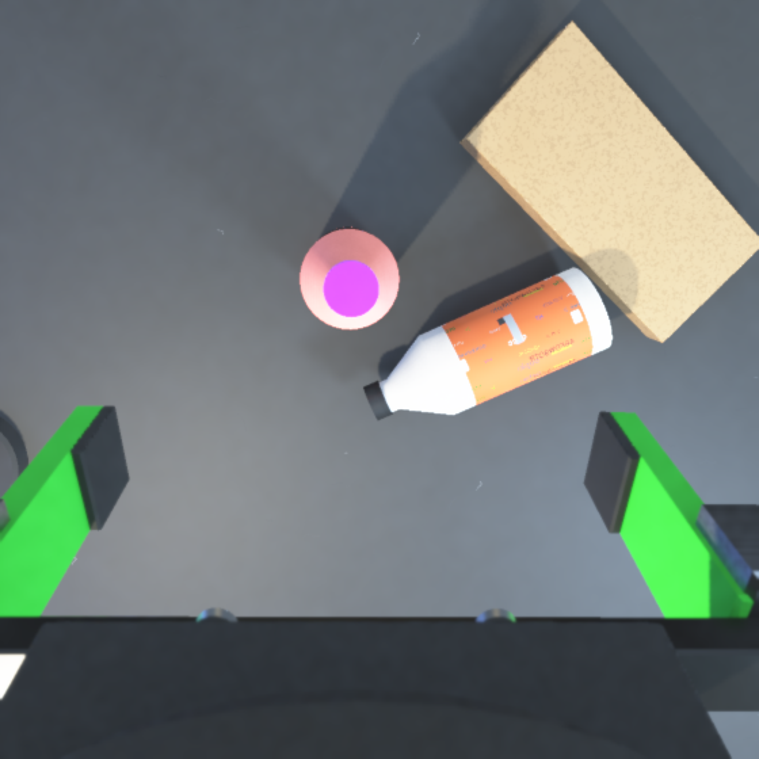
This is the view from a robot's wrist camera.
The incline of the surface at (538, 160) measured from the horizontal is 0 degrees.
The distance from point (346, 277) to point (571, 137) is 24 centimeters.
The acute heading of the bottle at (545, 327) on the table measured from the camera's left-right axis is 24 degrees.
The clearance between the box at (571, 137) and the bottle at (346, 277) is 10 centimeters.
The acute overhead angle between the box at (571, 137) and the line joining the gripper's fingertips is 42 degrees.
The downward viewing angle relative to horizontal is 75 degrees.
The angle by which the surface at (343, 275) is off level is 0 degrees.
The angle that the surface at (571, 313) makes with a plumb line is 71 degrees.
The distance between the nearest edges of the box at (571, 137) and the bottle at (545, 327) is 1 centimeter.
